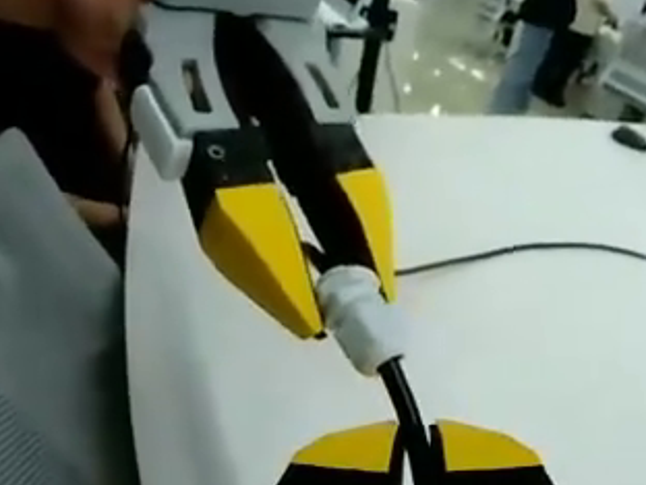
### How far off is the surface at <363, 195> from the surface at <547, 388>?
The surface at <547, 388> and the surface at <363, 195> sit about 276 mm from each other.

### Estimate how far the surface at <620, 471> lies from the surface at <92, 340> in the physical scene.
The segment joining the surface at <92, 340> and the surface at <620, 471> has a length of 422 mm.

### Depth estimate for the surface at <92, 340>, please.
Looking through the camera, the surface at <92, 340> is about 311 mm away.

